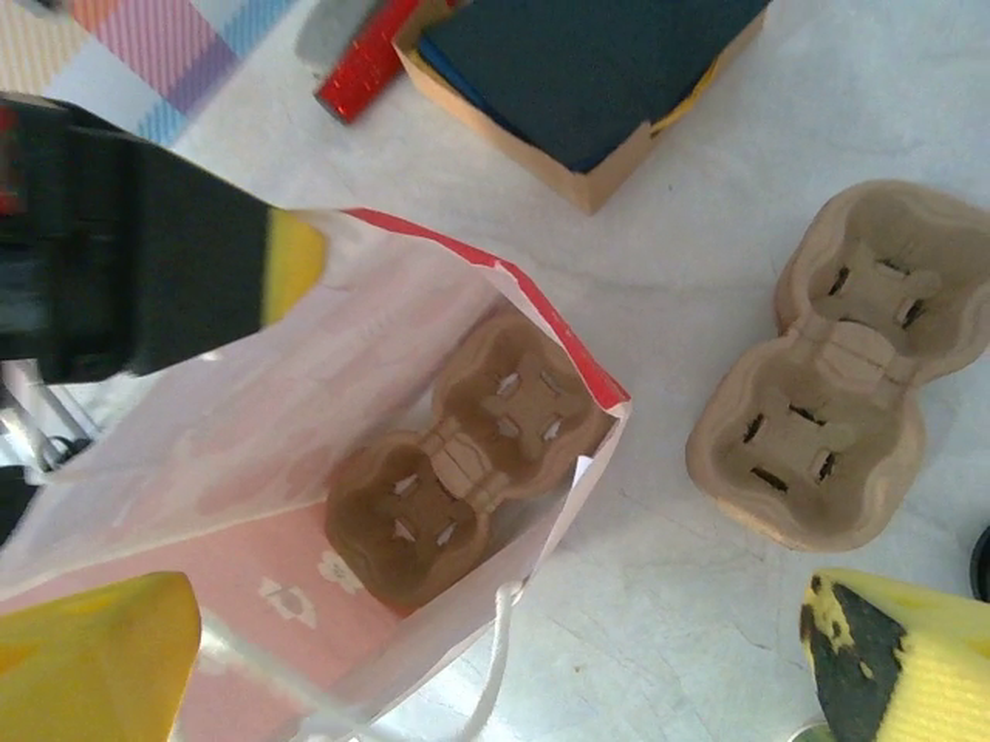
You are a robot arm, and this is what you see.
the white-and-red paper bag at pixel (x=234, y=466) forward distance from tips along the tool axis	173 millimetres
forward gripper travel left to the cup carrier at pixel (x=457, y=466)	272 millimetres
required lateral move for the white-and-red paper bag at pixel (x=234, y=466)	left
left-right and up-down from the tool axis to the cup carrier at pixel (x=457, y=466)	left by 24 millimetres, down by 165 millimetres
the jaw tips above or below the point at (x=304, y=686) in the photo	above
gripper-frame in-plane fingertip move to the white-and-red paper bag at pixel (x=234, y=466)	left by 124 millimetres, down by 96 millimetres
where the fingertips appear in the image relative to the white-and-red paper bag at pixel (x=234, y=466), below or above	below
